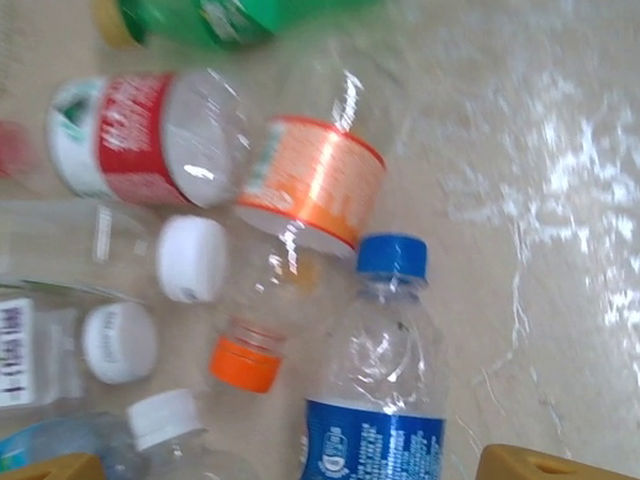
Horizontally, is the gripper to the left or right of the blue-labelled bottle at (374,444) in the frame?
left

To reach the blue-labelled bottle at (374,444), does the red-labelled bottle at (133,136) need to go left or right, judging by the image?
right

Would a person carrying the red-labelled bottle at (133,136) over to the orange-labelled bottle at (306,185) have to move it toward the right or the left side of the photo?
right

